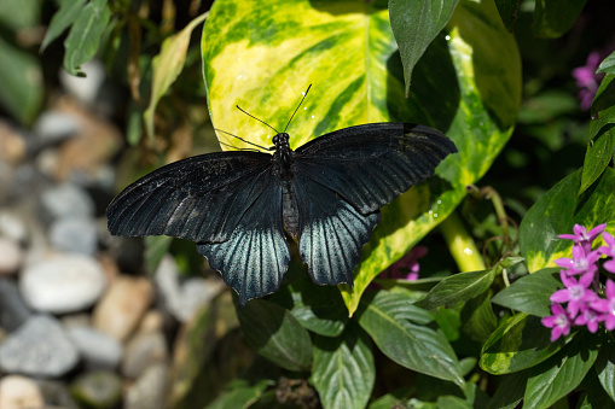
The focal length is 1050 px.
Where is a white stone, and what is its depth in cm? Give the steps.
Pixel: (63, 284)
Edges: (19, 288), (105, 278)
Size in pixels = √((105 − 19)² + (288 − 278)²) = 87 px
Actual size ≈ 4.8 cm
Depth = focal length × actual size / size in pixels = 1050 × 4.8 / 87 = 57.9 cm
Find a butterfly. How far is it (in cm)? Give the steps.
Pixel: (283, 200)
Edges: (111, 232), (454, 150)
Size in pixels = √((454 − 111)² + (232 − 150)²) = 353 px
Actual size ≈ 11.5 cm
Depth = focal length × actual size / size in pixels = 1050 × 11.5 / 353 = 34.2 cm
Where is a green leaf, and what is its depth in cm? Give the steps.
Pixel: (168, 68)
Edges: (148, 135), (203, 13)
Size in pixels = √((203 − 148)² + (135 − 13)²) = 134 px
Actual size ≈ 5.1 cm
Depth = focal length × actual size / size in pixels = 1050 × 5.1 / 134 = 40.0 cm
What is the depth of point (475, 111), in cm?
36.9
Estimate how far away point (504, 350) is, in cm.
33.3
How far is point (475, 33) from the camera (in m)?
0.377
